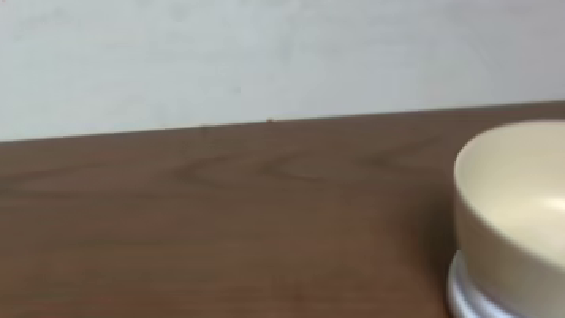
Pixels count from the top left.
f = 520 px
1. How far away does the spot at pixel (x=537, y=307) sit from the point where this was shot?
The depth is 29.0 centimeters.
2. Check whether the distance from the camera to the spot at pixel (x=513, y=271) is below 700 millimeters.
Yes.
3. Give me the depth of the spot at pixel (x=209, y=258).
It's about 41.2 centimeters away.
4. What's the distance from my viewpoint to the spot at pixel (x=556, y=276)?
26.6 centimeters, roughly.
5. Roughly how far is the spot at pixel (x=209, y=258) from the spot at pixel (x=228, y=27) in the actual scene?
About 26.0 centimeters, straight-line.
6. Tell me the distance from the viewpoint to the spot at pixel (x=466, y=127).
About 60.4 centimeters.
